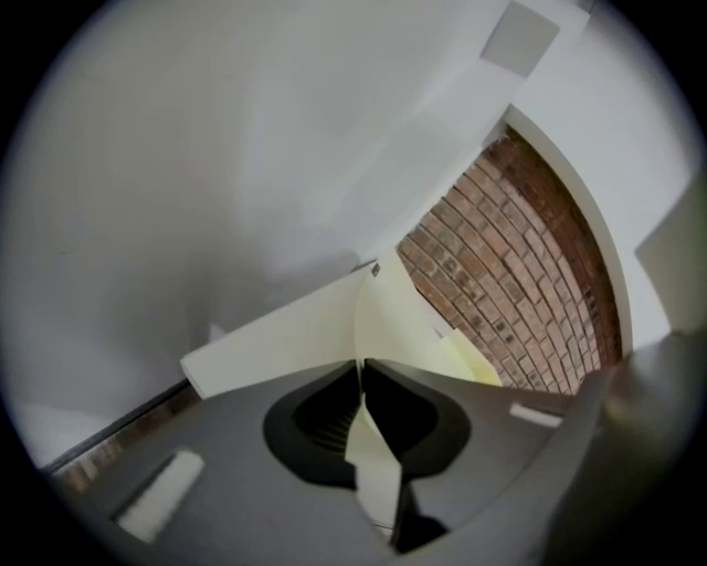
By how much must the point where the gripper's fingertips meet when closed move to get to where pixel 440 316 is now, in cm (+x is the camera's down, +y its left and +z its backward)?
(8.4, -31.4, -48.0)

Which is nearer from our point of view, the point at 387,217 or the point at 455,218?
the point at 387,217

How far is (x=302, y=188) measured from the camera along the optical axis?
0.28 m

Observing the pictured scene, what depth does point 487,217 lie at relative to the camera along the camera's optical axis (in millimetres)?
457

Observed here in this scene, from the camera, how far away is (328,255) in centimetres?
46.8

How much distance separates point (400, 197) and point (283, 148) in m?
0.27

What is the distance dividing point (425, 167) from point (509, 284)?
500 millimetres

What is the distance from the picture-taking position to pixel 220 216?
0.661ft

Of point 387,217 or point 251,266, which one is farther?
point 387,217

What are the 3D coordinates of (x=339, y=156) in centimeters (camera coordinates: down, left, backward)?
(-23.9, 3.1, -27.6)

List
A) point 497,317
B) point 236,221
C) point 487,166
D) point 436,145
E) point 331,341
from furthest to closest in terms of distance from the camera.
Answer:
point 497,317, point 487,166, point 436,145, point 236,221, point 331,341

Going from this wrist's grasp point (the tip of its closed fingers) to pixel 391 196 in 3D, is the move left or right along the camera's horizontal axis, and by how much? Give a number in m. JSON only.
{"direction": "right", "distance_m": 0.078}

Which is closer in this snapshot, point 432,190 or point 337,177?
point 337,177

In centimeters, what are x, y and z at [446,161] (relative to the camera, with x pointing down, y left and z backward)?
(-27.6, -21.1, -31.0)

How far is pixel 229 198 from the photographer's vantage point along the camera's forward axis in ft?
0.63

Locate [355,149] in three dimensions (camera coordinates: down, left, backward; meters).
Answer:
(-0.265, 0.001, -0.286)

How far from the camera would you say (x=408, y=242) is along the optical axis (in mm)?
577

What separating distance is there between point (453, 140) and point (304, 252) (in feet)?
1.59

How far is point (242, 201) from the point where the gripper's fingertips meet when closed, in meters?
0.27

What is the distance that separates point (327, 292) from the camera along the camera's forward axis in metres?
0.25

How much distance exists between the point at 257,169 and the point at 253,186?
27 millimetres

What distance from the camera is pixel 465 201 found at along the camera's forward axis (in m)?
0.47

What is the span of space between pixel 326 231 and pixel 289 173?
0.21 m

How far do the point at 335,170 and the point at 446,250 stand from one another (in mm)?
444

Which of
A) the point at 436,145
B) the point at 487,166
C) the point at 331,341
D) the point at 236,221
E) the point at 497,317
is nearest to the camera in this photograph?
the point at 331,341

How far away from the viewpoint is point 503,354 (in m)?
0.52

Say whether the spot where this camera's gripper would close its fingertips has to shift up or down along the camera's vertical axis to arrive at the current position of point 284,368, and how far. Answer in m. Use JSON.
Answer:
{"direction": "down", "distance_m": 0.025}
